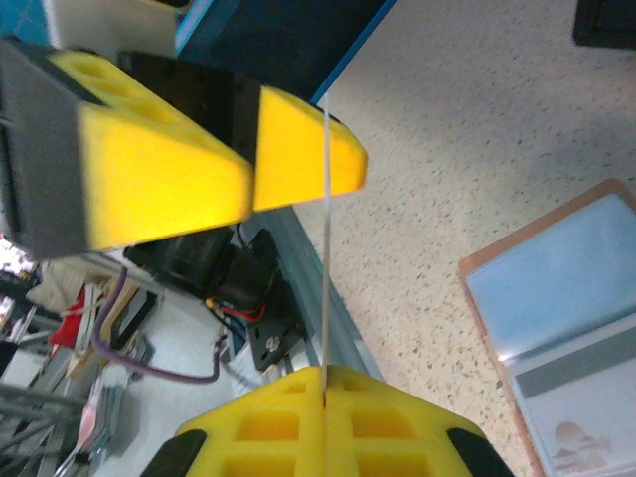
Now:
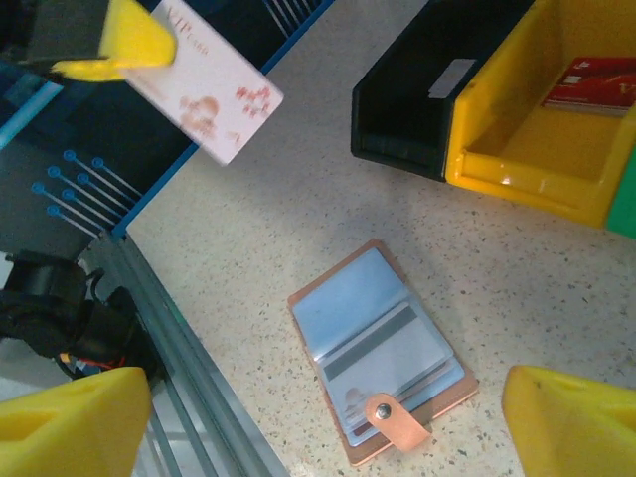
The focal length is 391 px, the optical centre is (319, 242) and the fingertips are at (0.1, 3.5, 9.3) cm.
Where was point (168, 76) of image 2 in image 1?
out of view
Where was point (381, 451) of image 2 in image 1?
out of view
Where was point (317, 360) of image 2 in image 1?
[504, 360]
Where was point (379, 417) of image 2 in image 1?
out of view
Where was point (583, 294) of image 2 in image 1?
out of view
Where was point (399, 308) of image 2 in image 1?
out of view
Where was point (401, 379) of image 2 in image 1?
out of view
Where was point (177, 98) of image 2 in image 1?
out of view
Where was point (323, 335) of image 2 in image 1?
[515, 324]
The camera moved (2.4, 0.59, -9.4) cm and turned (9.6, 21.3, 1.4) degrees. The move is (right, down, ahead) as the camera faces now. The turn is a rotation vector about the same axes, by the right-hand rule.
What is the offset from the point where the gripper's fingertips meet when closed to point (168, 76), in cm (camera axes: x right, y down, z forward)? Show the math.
Same point in image 1: out of view, so can't triangulate
Depth by eye ~ 22.1 cm
Right of the camera = (x - centre x) * depth / focal length = (168 - 319) * 22.1 / 391 = -8.5 cm
Down from the camera = (y - centre y) * depth / focal length = (76 - 242) * 22.1 / 391 = -9.4 cm
From the fingertips = (right, down, depth) - fingertips = (-8.5, -9.4, 22.1) - (0.1, 3.5, 9.3) = (-8.6, -12.9, 12.8) cm
Between the fingers? no
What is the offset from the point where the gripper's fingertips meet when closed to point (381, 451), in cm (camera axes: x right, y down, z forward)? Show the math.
Same point in image 1: out of view, so can't triangulate
Depth by eye ~ 26.2 cm
Right of the camera ~ 4.2 cm
Down from the camera ~ 14.2 cm
From the fingertips = (right, down, depth) - fingertips = (4.2, 14.2, 26.2) - (0.1, 3.5, 9.3) = (4.1, 10.7, 16.9) cm
Between the fingers? no
